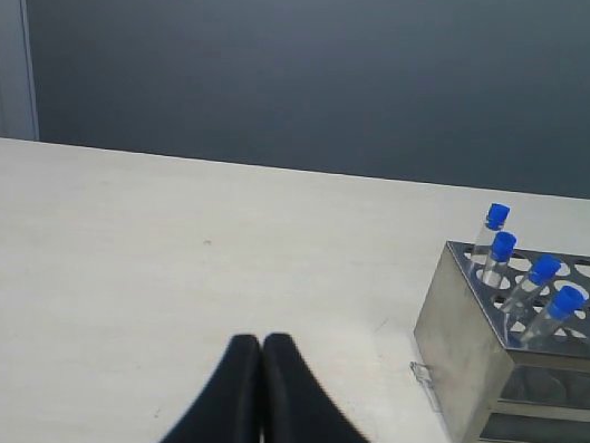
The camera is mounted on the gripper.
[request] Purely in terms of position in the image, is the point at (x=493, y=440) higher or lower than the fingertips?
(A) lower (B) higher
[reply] A
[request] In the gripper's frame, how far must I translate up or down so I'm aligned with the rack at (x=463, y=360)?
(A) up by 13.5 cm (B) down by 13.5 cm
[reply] B
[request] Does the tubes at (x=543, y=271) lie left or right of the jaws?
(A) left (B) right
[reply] B
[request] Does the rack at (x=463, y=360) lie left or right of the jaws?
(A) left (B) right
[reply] B
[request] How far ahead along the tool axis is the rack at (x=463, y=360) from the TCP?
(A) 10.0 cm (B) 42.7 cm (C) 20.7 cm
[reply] C
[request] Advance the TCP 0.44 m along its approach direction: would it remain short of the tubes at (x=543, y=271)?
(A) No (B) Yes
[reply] A
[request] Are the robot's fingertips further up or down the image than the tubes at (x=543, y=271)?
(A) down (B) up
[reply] A
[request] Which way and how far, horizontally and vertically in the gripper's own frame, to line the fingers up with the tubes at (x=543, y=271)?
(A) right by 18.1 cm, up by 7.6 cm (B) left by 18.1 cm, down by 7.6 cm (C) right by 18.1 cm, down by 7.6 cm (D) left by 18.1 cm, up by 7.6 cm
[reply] C
